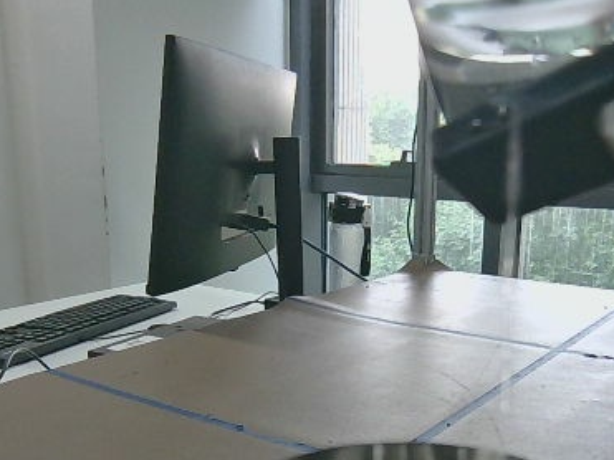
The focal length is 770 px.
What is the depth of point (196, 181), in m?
1.02
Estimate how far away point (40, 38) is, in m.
2.30
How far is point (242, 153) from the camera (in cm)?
115.2
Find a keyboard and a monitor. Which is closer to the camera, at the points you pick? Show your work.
Keyboard: at (57, 331), depth ≈ 127.4 cm
Monitor: at (225, 101), depth ≈ 106.2 cm
Depths: 106.2 < 127.4
Closer to the camera: monitor
